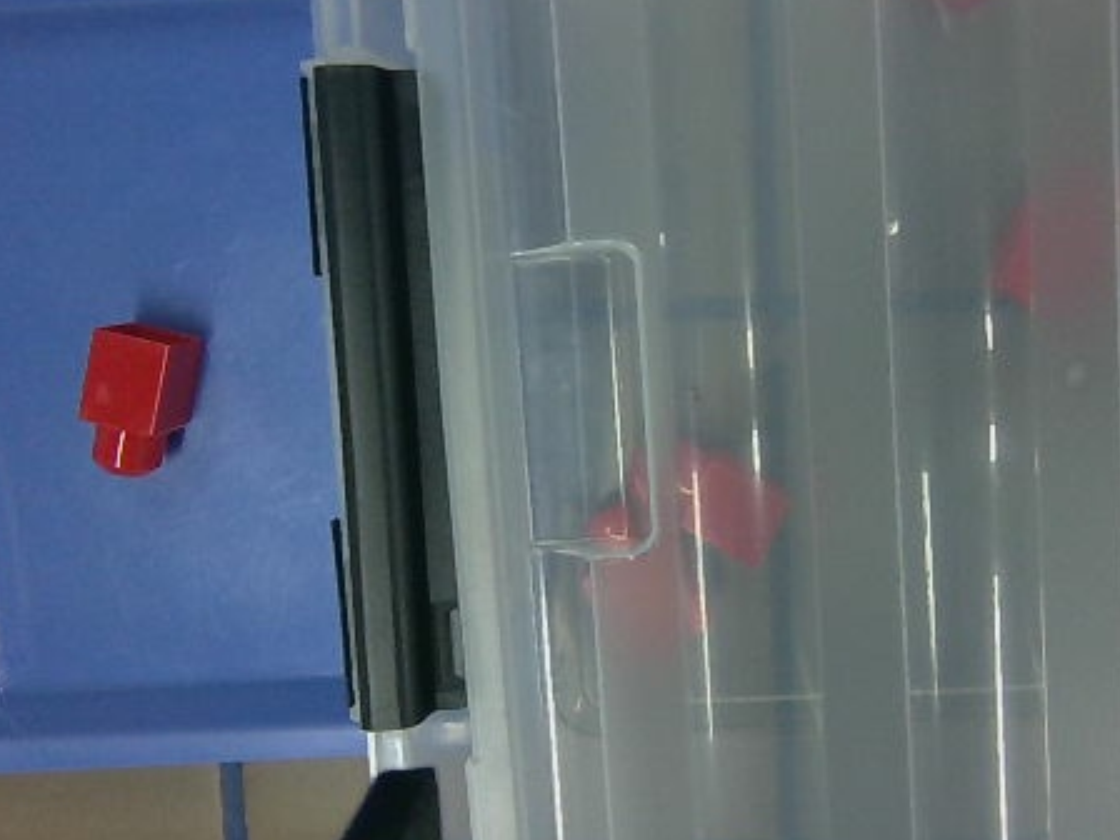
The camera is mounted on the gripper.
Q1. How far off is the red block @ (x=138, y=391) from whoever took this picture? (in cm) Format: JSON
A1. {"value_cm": 45.5}

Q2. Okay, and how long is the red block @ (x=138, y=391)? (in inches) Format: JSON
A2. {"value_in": 2.4}

